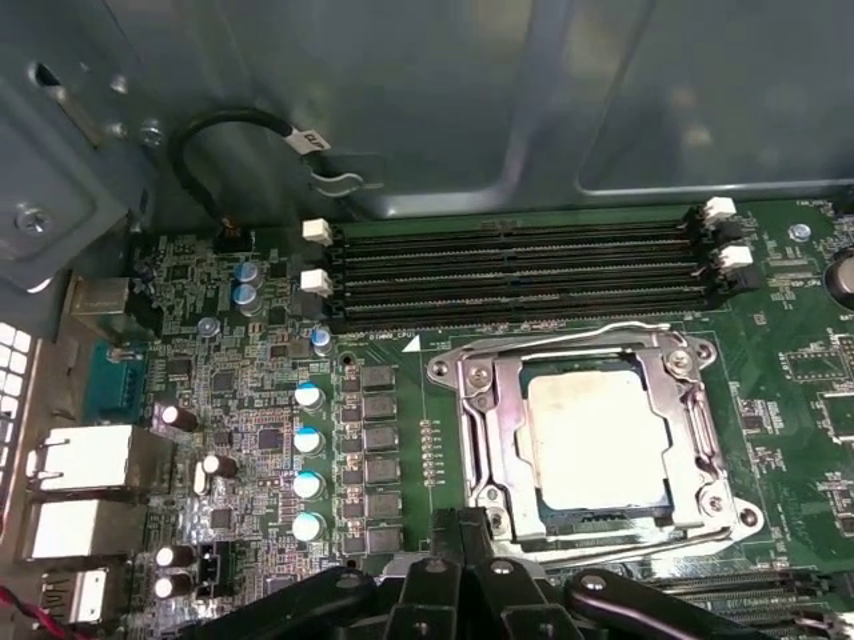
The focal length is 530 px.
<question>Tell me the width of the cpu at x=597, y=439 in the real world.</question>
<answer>Just about 4.9 centimetres.</answer>
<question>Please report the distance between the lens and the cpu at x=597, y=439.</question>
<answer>17.0 centimetres from the camera.</answer>
